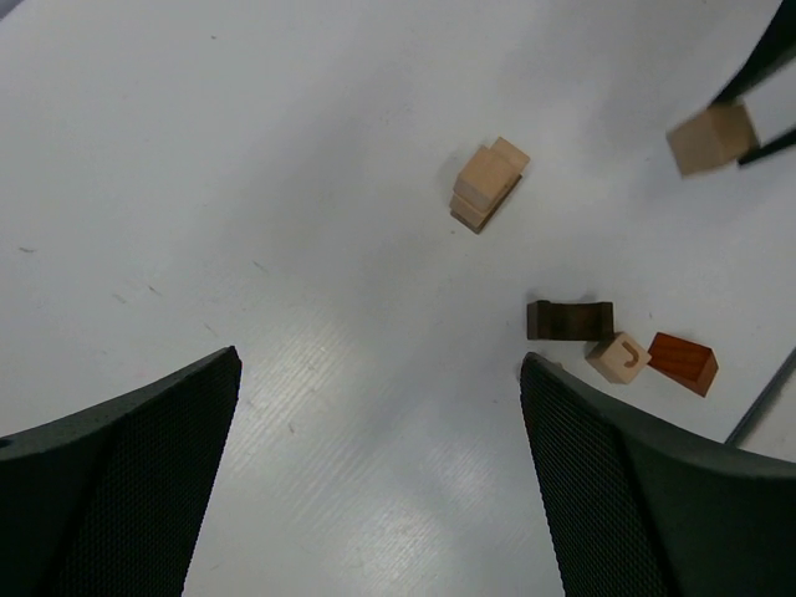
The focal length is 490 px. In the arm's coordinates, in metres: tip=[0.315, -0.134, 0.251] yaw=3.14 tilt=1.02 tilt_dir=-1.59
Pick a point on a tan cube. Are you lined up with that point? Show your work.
Tan cube: pixel (620, 357)
Where the gripper would land, going straight down: (384, 365)
Offset right in the image ≈ 0.179 m
Offset up in the image ≈ 0.006 m
Image right, in the arm's axes = (cos(yaw), sin(yaw)) = (cos(3.14), sin(3.14)) = (-1.000, 0.002)
Image up, in the arm's axes = (-sin(yaw), cos(yaw)) = (-0.002, -1.000)
Move = offset right * image right + offset up * image up = 0.179 * (-1.000, 0.002) + 0.006 * (-0.002, -1.000) = (-0.179, -0.006) m
New position = tip + move = (0.315, -0.134) + (-0.179, -0.006) = (0.136, -0.140) m
Distance to move = sqrt((-0.179)^2 + (-0.006)^2) = 0.179 m
Lined up (within 0.02 m)? 0.179 >= 0.02, so no
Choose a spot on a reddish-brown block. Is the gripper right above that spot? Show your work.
Reddish-brown block: pixel (687, 361)
Where the gripper would land, going straight down: (384, 365)
Offset right in the image ≈ 0.238 m
Offset up in the image ≈ 0.004 m
Image right, in the arm's axes = (cos(yaw), sin(yaw)) = (cos(3.14), sin(3.14)) = (-1.000, 0.002)
Image up, in the arm's axes = (-sin(yaw), cos(yaw)) = (-0.002, -1.000)
Move = offset right * image right + offset up * image up = 0.238 * (-1.000, 0.002) + 0.004 * (-0.002, -1.000) = (-0.238, -0.004) m
New position = tip + move = (0.315, -0.134) + (-0.238, -0.004) = (0.077, -0.138) m
Distance to move = sqrt((-0.238)^2 + (-0.004)^2) = 0.238 m
Lined up (within 0.02 m)? 0.238 >= 0.02, so no
